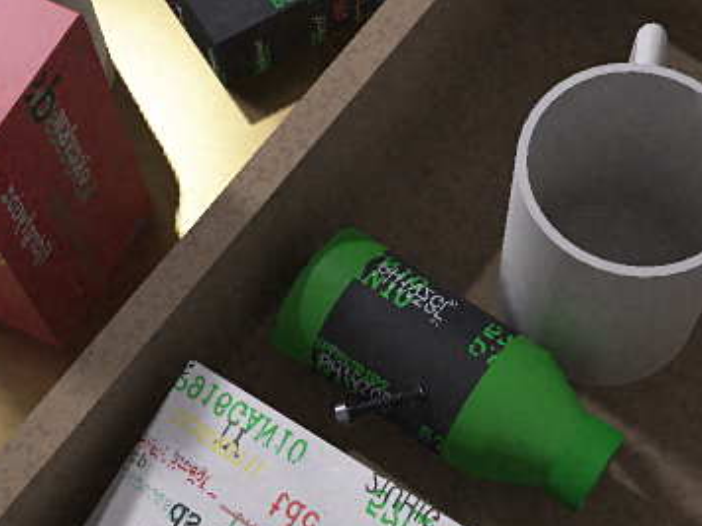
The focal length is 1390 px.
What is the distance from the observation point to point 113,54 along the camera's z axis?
543 mm

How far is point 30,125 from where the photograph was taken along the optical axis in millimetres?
402

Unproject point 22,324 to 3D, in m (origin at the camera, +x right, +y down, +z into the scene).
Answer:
(-0.112, 0.021, 0.487)

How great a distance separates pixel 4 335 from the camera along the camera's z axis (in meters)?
0.496

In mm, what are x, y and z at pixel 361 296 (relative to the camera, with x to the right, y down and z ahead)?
(3, 11, 442)

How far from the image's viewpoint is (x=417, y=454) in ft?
1.539

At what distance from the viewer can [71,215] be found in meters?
0.453

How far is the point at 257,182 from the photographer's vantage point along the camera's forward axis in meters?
0.433

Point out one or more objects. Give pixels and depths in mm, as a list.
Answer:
- bottle (456,363): 431 mm

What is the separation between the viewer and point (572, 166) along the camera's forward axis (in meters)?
0.470

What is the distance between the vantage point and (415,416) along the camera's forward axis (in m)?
0.438
